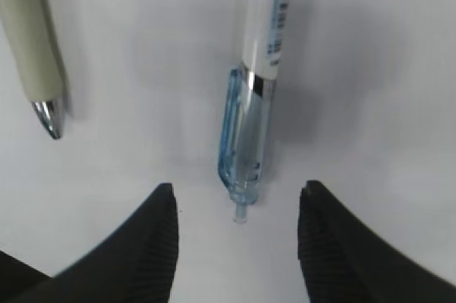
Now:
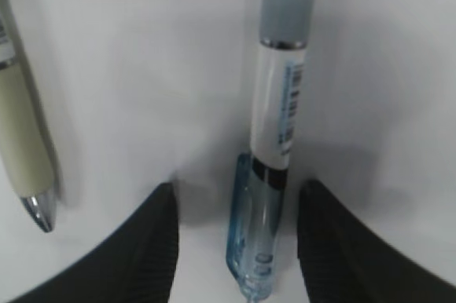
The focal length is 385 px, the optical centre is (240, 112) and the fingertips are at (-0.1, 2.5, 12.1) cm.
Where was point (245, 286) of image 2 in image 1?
[235, 192]
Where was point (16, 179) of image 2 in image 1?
[27, 82]
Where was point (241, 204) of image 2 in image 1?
[232, 117]
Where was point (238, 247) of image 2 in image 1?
[229, 158]
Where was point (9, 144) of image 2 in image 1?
[22, 48]
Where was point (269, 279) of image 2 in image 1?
[256, 185]
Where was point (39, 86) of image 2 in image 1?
out of view
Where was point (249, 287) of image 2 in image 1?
[238, 193]
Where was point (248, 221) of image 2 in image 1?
[238, 130]
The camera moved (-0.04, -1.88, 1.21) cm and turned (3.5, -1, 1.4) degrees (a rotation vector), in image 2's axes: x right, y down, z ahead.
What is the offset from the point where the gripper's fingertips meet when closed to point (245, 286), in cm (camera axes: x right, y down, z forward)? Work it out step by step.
Match in image 1: (235, 192)
Lens distortion: small
Corrected for the turn = (235, 192) rotated by (-3.5, 1, -1.4) degrees = (244, 217)
Shift in y = 217 - 286 = -69 px
Pixels from centre = 217 - 112 = 105 px
Depth = (focal length * move down - pixels from centre * move ahead) / shift = (385 * (-1.88) - 105 * 1.21) / (-69) = (-723.8 - 127.05) / (-69) = -850.85 / (-69) = 12.3 cm
Right of the camera = (x - centre x) * depth / focal length = (245 - 240) * 12.3 / 385 = 0.2 cm
Down from the camera = (y - centre y) * depth / focal length = (286 - 112) * 12.3 / 385 = 5.6 cm
From the fingertips = (right, down, depth) - fingertips = (0.2, 5.6, 12.3) - (-0.1, 2.5, 12.1) = (0.3, 3.1, 0.2) cm
Would the fingertips close on that exact spot? no
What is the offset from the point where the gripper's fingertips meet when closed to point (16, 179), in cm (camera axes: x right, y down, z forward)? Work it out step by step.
Match in image 1: (27, 82)
Lens distortion: small
Corrected for the turn = (27, 82) rotated by (-3.5, 1, -1.4) degrees = (36, 111)
Shift in y = 111 - 179 = -68 px
Pixels from centre = 111 - 112 = -1 px
Depth = (focal length * move down - pixels from centre * move ahead) / shift = (385 * (-1.88) - (-1) * 1.21) / (-68) = (-723.8 - (-1.21)) / (-68) = -722.59 / (-68) = 10.6 cm
Right of the camera = (x - centre x) * depth / focal length = (16 - 240) * 10.6 / 385 = -6.2 cm
Down from the camera = (y - centre y) * depth / focal length = (179 - 112) * 10.6 / 385 = 1.8 cm
From the fingertips = (right, down, depth) - fingertips = (-6.2, 1.8, 10.6) - (-0.1, 2.5, 12.1) = (-6.1, -0.7, -1.5) cm
Would the fingertips close on that exact spot? no
